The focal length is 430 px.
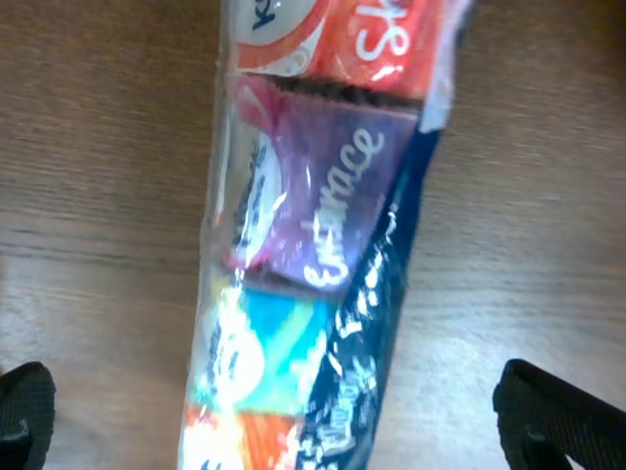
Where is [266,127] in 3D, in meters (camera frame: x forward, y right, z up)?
(0.106, -0.012, 0.027)

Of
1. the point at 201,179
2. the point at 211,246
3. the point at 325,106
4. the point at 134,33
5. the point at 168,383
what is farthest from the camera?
the point at 168,383

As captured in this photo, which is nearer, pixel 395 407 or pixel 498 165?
pixel 498 165

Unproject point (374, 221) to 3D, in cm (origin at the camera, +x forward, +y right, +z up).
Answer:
(11.3, 1.6, 0.4)

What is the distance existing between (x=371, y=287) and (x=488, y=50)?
105 mm

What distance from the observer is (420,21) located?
9.7 cm

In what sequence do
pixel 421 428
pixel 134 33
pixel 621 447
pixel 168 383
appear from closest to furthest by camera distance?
1. pixel 621 447
2. pixel 134 33
3. pixel 168 383
4. pixel 421 428

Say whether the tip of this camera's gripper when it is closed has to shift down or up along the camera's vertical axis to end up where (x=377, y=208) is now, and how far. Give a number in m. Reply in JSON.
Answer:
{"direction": "up", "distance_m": 0.041}

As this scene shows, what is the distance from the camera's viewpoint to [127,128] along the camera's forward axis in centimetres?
15.8

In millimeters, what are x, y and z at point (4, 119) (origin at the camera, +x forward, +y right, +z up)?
(152, -116, 43)

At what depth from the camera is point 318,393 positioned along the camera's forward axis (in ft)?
0.451

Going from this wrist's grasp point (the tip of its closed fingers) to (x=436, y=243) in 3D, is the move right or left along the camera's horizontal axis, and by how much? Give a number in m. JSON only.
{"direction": "right", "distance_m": 0.060}

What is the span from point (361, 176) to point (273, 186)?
0.023 m

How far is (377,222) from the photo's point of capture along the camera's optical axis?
0.372 feet

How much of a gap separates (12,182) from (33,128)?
24mm

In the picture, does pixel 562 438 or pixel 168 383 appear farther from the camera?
pixel 168 383

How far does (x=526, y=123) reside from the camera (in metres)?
0.173

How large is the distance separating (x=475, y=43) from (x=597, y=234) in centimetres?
10.4

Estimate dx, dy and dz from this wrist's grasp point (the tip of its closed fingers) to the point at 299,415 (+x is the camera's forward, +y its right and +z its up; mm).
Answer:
(46, 1, -26)

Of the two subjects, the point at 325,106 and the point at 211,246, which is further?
the point at 211,246

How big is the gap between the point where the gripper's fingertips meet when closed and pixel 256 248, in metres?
0.039

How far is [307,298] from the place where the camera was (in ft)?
0.402

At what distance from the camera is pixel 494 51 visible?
16.2 cm

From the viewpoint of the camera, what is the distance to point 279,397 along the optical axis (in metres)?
0.137

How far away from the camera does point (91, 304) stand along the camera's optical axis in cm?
18.3

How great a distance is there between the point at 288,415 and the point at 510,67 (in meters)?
0.151

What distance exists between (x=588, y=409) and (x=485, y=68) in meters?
0.131
